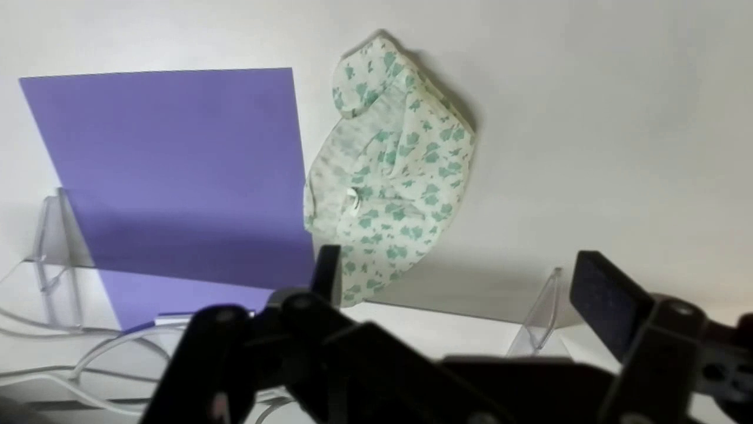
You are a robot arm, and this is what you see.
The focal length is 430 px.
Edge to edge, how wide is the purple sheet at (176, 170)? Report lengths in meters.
0.257m, roughly.
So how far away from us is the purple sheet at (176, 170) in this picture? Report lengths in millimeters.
470mm.
